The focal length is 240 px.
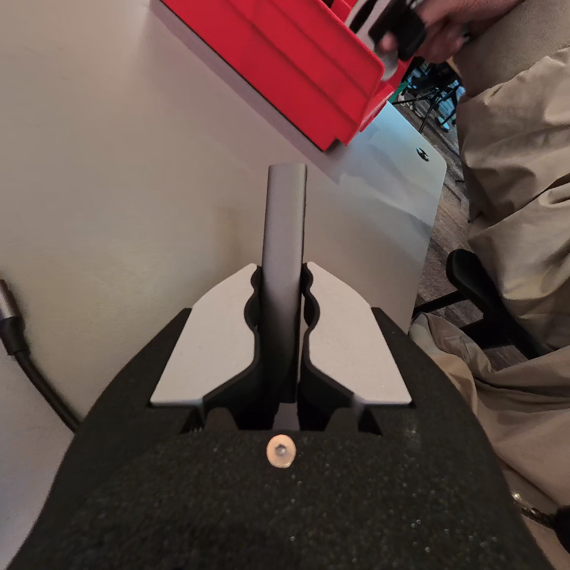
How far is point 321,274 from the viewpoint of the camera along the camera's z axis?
0.115 meters

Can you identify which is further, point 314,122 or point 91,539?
point 314,122

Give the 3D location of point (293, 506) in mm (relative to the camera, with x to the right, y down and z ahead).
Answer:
(1, 39, 42)

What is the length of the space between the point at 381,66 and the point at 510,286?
0.958 ft

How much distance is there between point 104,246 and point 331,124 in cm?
26.5

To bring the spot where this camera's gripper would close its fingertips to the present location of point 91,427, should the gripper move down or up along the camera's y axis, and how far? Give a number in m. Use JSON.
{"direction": "down", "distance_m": 0.044}

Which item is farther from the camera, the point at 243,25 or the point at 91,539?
the point at 243,25

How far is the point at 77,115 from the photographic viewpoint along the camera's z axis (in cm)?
17.7

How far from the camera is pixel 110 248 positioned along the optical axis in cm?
15.3

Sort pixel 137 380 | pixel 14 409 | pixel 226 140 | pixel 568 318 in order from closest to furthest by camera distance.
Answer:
1. pixel 137 380
2. pixel 14 409
3. pixel 226 140
4. pixel 568 318

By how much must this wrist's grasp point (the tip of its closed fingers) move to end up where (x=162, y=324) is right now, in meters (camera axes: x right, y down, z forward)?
(-0.075, 0.035, 0.006)

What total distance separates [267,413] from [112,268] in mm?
133

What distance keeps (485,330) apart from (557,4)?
0.384 meters

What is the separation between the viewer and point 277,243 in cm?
12.3

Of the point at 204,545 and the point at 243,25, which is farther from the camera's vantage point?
the point at 243,25

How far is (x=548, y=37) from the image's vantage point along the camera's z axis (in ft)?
0.755

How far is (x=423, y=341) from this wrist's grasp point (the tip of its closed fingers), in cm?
30.5

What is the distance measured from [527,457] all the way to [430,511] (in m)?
0.296

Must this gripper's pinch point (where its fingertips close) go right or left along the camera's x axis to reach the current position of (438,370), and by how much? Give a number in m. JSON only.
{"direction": "right", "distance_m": 0.046}

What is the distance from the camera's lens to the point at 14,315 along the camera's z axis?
11.8 cm

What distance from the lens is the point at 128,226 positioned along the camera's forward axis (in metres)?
0.163

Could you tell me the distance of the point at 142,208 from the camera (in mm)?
172

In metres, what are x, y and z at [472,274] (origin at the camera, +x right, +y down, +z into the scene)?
(0.262, -0.014, 0.334)

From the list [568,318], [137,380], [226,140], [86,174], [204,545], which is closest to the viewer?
[204,545]

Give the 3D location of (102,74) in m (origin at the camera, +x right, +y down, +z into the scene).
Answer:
(-0.153, -0.177, 0.201)

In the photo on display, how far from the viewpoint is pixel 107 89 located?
19.8cm

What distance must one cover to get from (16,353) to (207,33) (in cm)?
35.7
